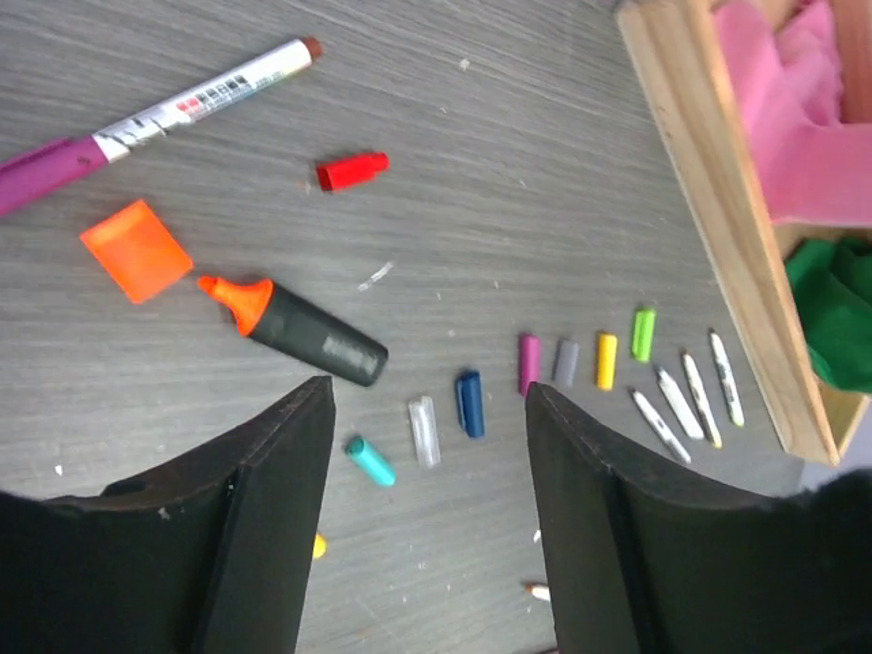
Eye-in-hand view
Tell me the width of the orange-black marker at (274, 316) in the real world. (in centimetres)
about 2.6cm
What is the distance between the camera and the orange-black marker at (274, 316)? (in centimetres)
about 23.2cm
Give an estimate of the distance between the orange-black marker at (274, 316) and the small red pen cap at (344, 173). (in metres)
about 0.072m
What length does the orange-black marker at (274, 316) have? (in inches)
about 3.8in
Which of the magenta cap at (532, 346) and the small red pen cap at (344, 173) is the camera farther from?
the magenta cap
